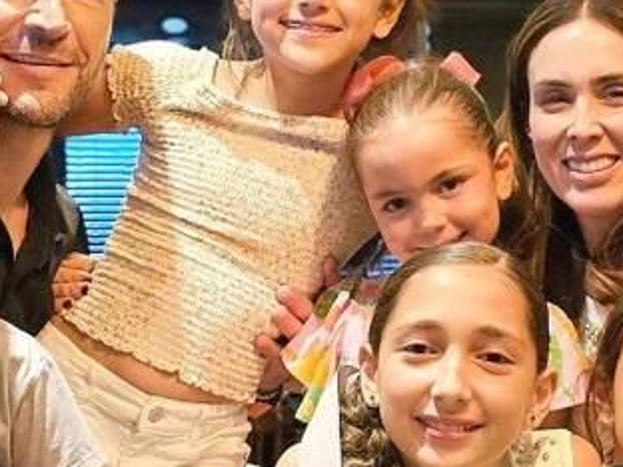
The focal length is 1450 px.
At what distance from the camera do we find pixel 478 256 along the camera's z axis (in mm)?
1651

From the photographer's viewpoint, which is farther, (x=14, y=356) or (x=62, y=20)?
(x=62, y=20)

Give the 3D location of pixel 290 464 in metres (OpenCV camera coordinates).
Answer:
(-0.02, 0.27, 1.72)

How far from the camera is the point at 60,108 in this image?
197 centimetres

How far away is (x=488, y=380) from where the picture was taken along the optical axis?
1.58 metres

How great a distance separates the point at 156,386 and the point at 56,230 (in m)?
0.27

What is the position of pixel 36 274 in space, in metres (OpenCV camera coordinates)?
(-0.39, 0.06, 2.06)

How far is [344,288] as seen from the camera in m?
2.08

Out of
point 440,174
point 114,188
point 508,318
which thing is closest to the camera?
point 508,318

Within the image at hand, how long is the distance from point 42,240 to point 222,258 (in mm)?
263

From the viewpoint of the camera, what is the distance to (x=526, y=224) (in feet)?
6.69

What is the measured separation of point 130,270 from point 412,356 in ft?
2.19

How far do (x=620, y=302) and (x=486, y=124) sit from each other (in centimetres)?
33

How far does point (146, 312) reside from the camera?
2.10 meters

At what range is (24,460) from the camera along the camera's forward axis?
5.30ft

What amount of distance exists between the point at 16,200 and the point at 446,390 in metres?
0.79

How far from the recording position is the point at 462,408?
1.56m

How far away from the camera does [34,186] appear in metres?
2.09

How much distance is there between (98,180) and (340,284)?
6.52 ft

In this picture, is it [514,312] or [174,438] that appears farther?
[174,438]

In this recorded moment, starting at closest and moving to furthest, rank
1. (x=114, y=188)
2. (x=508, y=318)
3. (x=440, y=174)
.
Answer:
(x=508, y=318) → (x=440, y=174) → (x=114, y=188)

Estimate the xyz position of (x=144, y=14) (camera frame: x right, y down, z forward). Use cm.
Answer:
(-91, -119, 791)
